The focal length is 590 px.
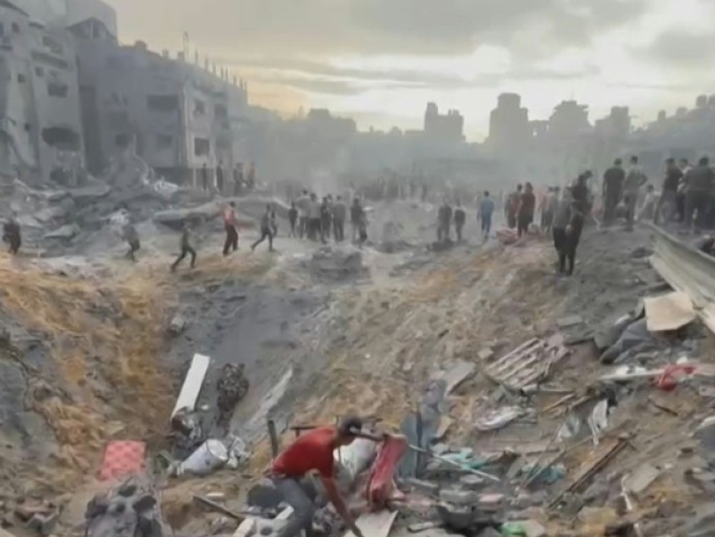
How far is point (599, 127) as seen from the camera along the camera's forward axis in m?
25.9

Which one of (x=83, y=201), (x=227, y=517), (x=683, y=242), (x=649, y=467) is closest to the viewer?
(x=649, y=467)

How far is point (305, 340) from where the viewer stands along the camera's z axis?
439 inches

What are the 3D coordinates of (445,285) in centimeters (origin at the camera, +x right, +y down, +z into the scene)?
(185, 36, 1214)

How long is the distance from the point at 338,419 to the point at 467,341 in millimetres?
2677

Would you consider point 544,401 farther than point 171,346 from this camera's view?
No

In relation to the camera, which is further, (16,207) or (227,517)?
(16,207)

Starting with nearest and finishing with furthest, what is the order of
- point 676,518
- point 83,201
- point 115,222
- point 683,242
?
1. point 676,518
2. point 683,242
3. point 115,222
4. point 83,201

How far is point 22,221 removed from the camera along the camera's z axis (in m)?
19.9

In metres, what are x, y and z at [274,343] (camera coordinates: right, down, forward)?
(-1.57, 1.43, 11.27)

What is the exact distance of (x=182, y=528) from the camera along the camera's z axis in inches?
252

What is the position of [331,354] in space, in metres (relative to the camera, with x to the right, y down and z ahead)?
(-0.46, 1.54, 10.52)

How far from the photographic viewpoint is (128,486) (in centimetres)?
545

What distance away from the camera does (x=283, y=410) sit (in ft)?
31.4

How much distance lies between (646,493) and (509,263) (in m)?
7.56

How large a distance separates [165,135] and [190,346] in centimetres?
2008

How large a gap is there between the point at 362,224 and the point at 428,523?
12.6 metres

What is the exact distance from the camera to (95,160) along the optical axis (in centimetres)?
2970

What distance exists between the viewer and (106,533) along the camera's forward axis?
503 centimetres

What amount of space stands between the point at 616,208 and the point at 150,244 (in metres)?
12.3

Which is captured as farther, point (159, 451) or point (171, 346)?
point (171, 346)

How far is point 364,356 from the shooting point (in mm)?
10109

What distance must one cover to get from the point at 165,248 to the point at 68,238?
4492mm
